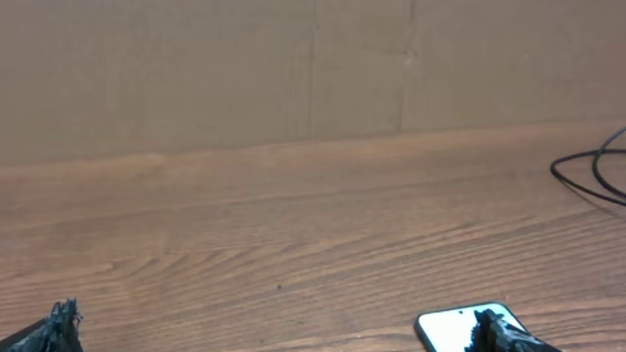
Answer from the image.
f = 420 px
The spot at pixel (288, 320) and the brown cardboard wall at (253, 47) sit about 39 centimetres from each other.
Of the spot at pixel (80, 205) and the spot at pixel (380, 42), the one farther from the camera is the spot at pixel (380, 42).
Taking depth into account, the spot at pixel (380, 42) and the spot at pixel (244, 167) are 27 centimetres apart.
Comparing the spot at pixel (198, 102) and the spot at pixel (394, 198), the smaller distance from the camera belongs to the spot at pixel (394, 198).
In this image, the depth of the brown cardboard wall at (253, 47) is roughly 57 centimetres.
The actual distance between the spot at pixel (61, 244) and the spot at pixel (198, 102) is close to 27 centimetres.
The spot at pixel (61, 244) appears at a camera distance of 40 centimetres.
